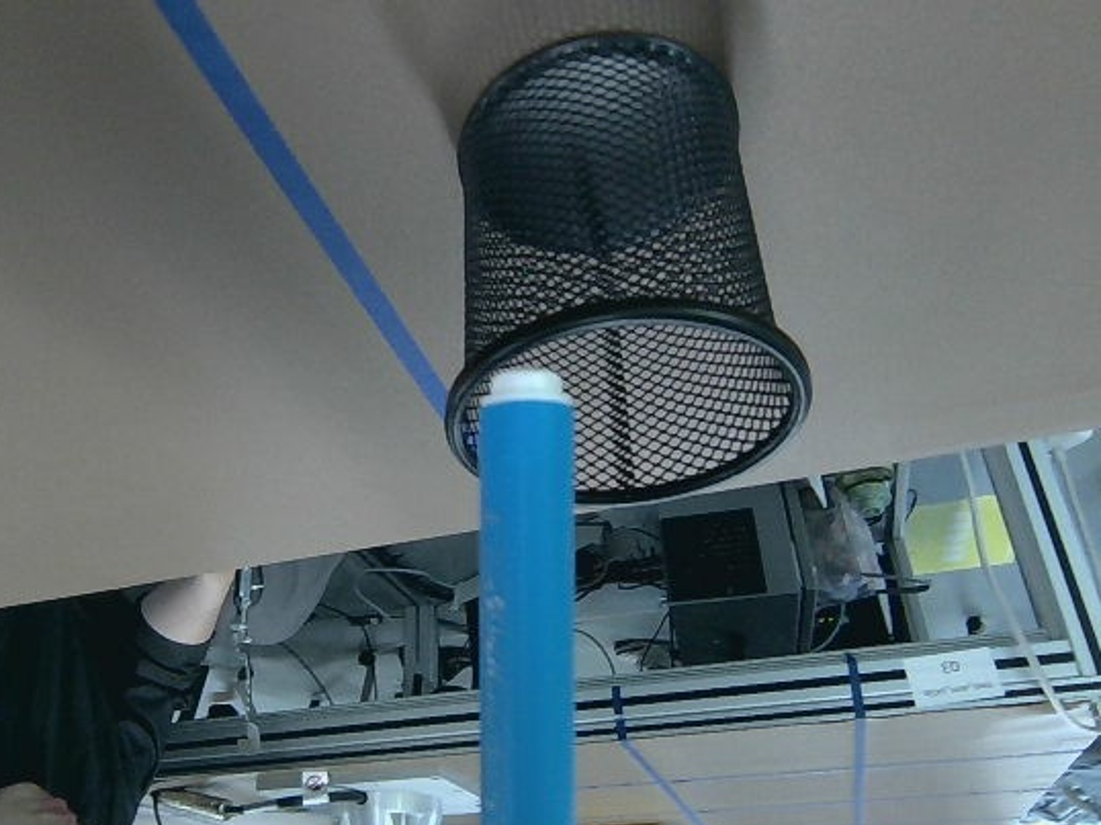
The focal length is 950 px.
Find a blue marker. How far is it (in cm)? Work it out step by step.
Pixel: (524, 676)
Opposite edges: (481, 676), (574, 676)
Size in the image = 574 - 481 = 93 px
Actual size ≈ 1.4 cm
Distance from the camera = focal length · actual size / size in the image = 950 · 1.4 / 93 = 14.3 cm
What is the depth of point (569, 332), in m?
0.214
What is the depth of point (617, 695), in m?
1.103
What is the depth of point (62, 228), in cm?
31.7
